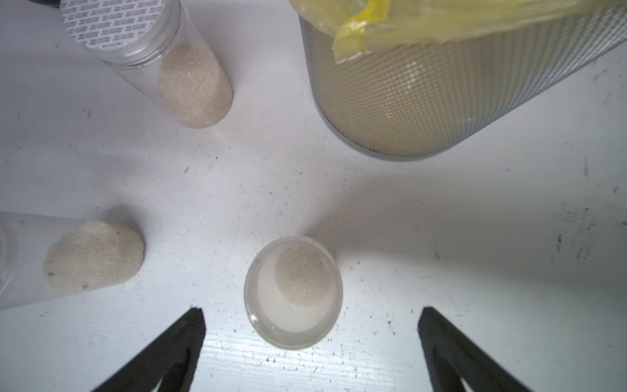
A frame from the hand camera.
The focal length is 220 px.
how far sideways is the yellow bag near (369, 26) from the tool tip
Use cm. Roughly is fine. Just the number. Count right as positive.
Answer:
+2
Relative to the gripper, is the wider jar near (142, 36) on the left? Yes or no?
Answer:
yes
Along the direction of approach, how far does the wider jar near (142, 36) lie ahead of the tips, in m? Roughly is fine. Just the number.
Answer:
0.12
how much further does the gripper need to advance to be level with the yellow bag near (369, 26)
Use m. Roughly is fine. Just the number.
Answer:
0.05
